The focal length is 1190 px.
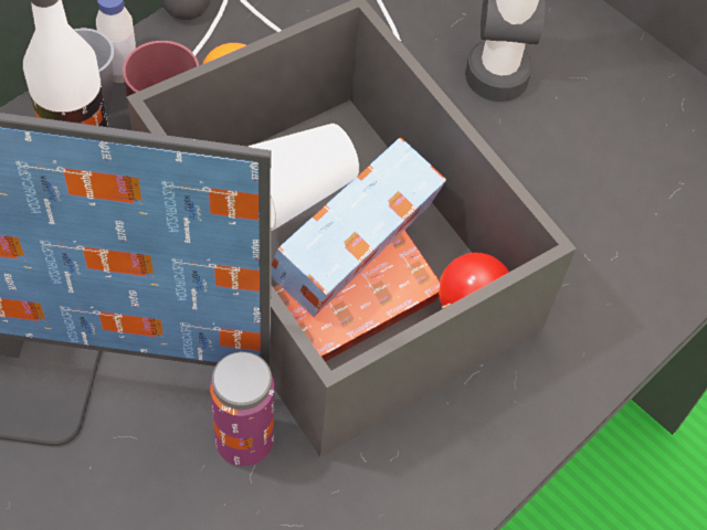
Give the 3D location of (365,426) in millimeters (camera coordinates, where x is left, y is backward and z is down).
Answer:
(-12, -1258, 171)

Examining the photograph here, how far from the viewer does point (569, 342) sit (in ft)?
4.404

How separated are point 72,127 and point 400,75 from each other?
52.7 cm

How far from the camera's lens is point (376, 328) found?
1.307m

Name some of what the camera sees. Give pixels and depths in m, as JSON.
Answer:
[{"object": "box", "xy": [356, 226], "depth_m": 1.257}, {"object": "monitor", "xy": [71, 263], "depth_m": 1.074}, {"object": "jar", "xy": [243, 409], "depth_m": 1.121}, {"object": "cup", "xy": [308, 169], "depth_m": 1.226}]

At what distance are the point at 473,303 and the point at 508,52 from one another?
428mm

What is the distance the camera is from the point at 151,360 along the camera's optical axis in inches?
51.15

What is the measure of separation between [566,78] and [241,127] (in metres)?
0.439

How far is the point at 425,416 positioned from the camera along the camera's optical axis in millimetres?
1284

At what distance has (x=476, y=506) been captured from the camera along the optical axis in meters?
1.234

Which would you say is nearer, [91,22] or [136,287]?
[136,287]

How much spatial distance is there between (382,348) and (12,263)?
350 millimetres

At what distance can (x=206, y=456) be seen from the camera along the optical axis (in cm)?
124.5

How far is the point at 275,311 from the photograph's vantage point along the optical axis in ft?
3.760

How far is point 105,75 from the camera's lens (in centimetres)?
140.3

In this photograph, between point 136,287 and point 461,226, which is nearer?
point 136,287

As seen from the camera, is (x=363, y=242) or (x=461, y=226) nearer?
(x=363, y=242)

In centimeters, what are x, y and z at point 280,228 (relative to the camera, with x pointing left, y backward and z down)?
(8.6, -139.6, -4.3)
